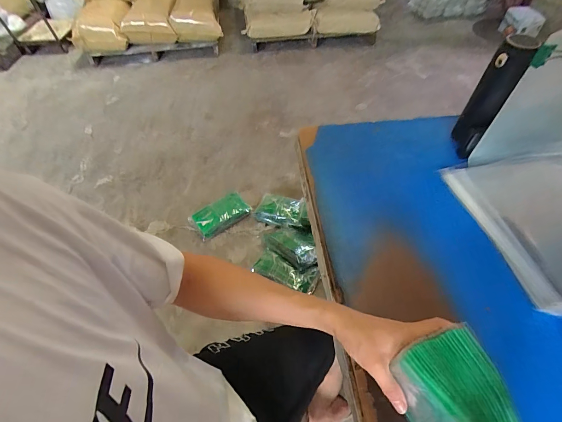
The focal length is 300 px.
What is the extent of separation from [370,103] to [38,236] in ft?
6.353

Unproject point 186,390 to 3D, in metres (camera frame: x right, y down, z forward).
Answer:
(-0.117, 0.222, 0.371)

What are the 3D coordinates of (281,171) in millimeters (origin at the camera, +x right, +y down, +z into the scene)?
(4, -226, 1716)

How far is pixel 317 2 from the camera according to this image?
2.000 meters

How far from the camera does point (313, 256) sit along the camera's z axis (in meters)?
1.260

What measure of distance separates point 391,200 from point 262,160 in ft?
4.058

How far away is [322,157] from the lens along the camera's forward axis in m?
0.656

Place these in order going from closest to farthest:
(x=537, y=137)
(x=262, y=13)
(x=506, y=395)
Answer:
(x=506, y=395)
(x=537, y=137)
(x=262, y=13)

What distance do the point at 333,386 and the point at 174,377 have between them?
51.0cm

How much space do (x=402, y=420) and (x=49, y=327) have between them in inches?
15.56

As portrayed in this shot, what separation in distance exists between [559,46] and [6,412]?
72.8 cm

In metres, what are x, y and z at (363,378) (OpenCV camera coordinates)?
(0.113, 0.229, 0.411)

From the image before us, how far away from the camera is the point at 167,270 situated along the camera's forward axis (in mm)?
383

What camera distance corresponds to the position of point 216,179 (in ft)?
5.788

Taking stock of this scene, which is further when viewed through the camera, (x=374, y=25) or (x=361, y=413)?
(x=374, y=25)

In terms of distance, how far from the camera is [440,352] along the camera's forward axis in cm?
33.5

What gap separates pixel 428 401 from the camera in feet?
1.064

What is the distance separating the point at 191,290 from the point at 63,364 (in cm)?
23.2

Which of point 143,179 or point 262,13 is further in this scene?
point 262,13

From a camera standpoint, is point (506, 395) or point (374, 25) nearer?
point (506, 395)

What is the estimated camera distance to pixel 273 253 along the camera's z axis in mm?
1326

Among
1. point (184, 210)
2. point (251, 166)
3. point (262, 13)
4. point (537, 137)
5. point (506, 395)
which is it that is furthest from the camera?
point (262, 13)

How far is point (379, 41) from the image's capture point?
2092 millimetres
